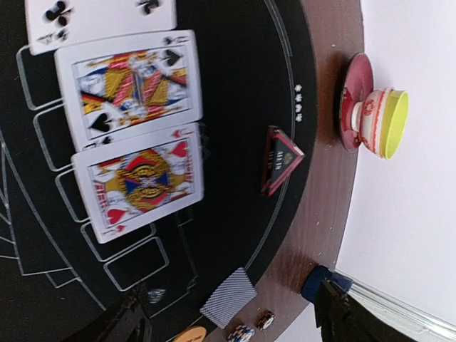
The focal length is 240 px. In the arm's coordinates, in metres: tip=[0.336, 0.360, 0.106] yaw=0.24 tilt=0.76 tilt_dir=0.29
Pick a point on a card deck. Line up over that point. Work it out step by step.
Card deck: at (135, 181)
Spot straight below the gripper: (142, 216)
Gap right in the image: about 0.000 m
Gap up in the image: about 0.026 m
Image right, in the arm's axes = (cos(yaw), sin(yaw)) = (cos(0.24), sin(0.24)) = (0.971, 0.238)
Image up, in the arm's axes = (-sin(yaw), cos(yaw)) = (-0.238, 0.971)
Move = gap right * image right + gap up * image up = 0.000 * (0.971, 0.238) + 0.026 * (-0.238, 0.971) = (-0.006, 0.025) m
Goal = tip + move = (0.336, 0.360) + (-0.006, 0.025) = (0.330, 0.385) m
Distance to move = sqrt((-0.006)^2 + 0.025^2) = 0.026 m
Already lined up (within 0.02 m)? 0.026 >= 0.02, so no
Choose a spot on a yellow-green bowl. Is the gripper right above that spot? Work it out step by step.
Yellow-green bowl: at (393, 117)
Spot straight below the gripper: (142, 216)
Gap right in the image: about 0.304 m
Gap up in the image: about 0.045 m
Image right, in the arm's axes = (cos(yaw), sin(yaw)) = (cos(0.24), sin(0.24)) = (0.971, 0.238)
Image up, in the arm's axes = (-sin(yaw), cos(yaw)) = (-0.238, 0.971)
Move = gap right * image right + gap up * image up = 0.304 * (0.971, 0.238) + 0.045 * (-0.238, 0.971) = (0.284, 0.116) m
Goal = tip + move = (0.336, 0.360) + (0.284, 0.116) = (0.620, 0.476) m
Distance to move = sqrt(0.284^2 + 0.116^2) = 0.307 m
Lined up (within 0.02 m)? 0.307 >= 0.02, so no
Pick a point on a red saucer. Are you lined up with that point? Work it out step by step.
Red saucer: at (358, 85)
Spot straight below the gripper: (142, 216)
Gap right in the image: about 0.357 m
Gap up in the image: about 0.082 m
Image right, in the arm's axes = (cos(yaw), sin(yaw)) = (cos(0.24), sin(0.24)) = (0.971, 0.238)
Image up, in the arm's axes = (-sin(yaw), cos(yaw)) = (-0.238, 0.971)
Move = gap right * image right + gap up * image up = 0.357 * (0.971, 0.238) + 0.082 * (-0.238, 0.971) = (0.327, 0.165) m
Goal = tip + move = (0.336, 0.360) + (0.327, 0.165) = (0.663, 0.525) m
Distance to move = sqrt(0.327^2 + 0.165^2) = 0.366 m
Lined up (within 0.02 m)? 0.366 >= 0.02, so no
